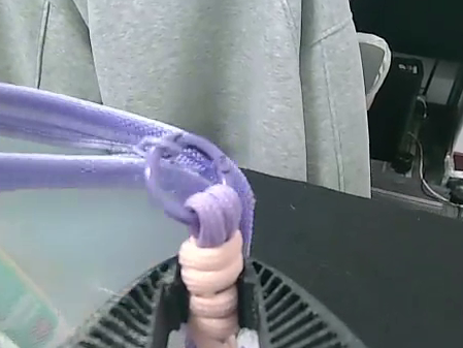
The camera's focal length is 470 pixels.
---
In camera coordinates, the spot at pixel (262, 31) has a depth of 51 cm.
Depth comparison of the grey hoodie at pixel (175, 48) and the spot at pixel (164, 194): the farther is the grey hoodie at pixel (175, 48).
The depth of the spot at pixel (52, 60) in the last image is 61 cm.
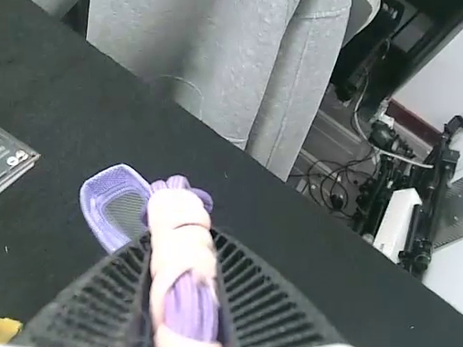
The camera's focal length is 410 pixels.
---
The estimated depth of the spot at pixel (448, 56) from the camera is 156 cm.
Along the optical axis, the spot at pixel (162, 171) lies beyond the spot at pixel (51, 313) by 32 cm.
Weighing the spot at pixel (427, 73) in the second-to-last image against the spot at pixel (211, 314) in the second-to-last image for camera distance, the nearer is the spot at pixel (211, 314) in the second-to-last image.
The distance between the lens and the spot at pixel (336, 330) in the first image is 10 cm.
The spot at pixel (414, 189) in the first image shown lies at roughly 163 cm from the camera.
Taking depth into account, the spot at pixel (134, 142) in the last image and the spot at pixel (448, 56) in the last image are 151 cm apart.
